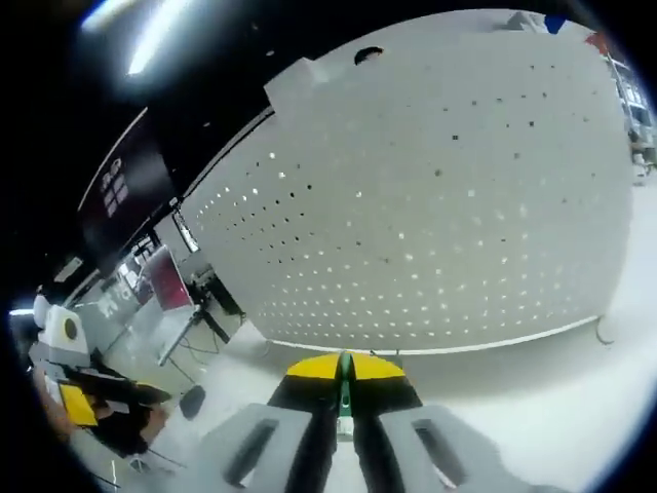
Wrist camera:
* **the perforated plate at pixel [441, 195] camera depth:** 176 millimeters
* **the surface at [408, 232] camera depth:** 209 millimeters
* **the surface at [242, 162] observed depth:** 237 millimeters
* **closest between the surface at [528, 268] and the surface at [176, 235]:** the surface at [528, 268]
* **the surface at [374, 197] distance from viewpoint:** 203 millimeters
* **range to the surface at [423, 124]:** 149 millimeters
* **est. distance the surface at [242, 162] to the surface at [408, 232]:** 213 millimeters
* **the surface at [366, 212] z-depth:** 214 millimeters
